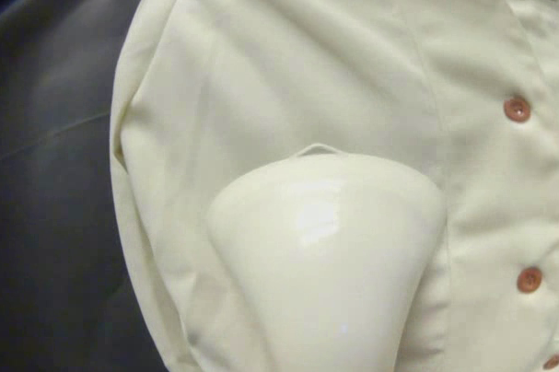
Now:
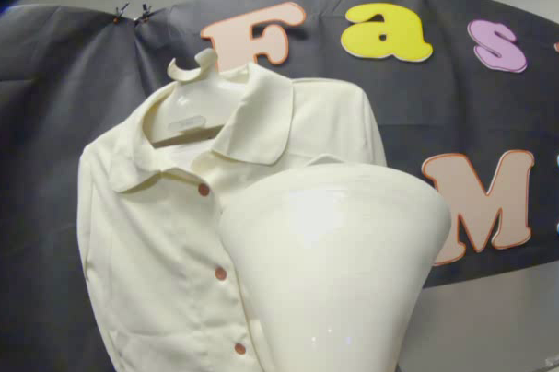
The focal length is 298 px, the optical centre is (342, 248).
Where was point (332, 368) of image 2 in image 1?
moved
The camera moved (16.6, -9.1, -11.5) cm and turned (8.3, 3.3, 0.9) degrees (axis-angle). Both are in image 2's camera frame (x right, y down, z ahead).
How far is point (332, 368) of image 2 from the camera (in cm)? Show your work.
In image 1: it moved, so can't triangulate
Estimated depth ≈ 9.4 cm
